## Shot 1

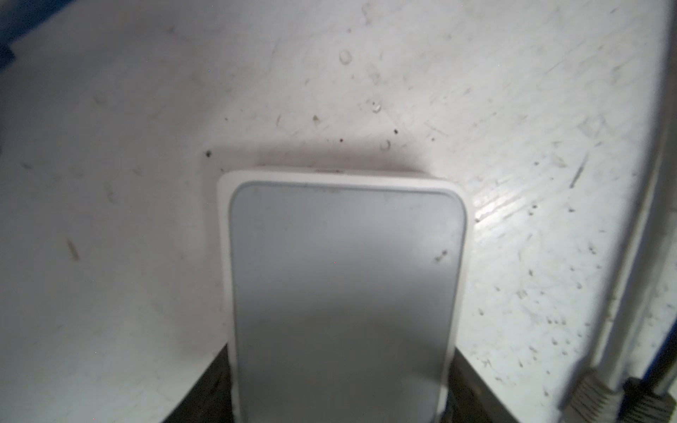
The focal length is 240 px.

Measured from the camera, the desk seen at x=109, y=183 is 3.4 inches away.
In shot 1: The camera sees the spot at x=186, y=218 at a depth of 3.5 inches.
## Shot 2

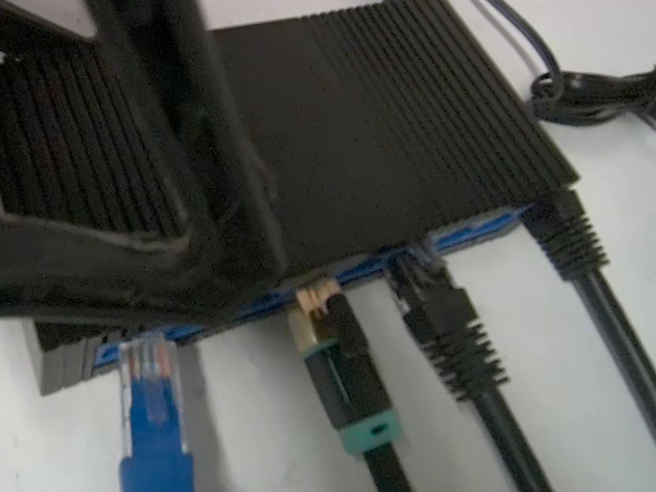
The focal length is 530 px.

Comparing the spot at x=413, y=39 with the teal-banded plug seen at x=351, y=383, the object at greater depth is the spot at x=413, y=39.
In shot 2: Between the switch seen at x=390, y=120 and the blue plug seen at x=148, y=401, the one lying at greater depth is the switch.
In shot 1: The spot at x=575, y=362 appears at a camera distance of 3.8 inches.
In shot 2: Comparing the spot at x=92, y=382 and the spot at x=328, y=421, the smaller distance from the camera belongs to the spot at x=92, y=382.
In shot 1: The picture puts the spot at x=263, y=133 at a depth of 3.2 inches.
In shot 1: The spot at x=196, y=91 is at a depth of 3.1 inches.
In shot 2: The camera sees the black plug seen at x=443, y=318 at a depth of 5.5 inches.
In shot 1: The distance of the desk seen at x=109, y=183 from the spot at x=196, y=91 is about 1.8 inches.
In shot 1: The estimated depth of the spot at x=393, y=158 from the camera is 3.2 inches.
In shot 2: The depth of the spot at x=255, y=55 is 5.4 inches.
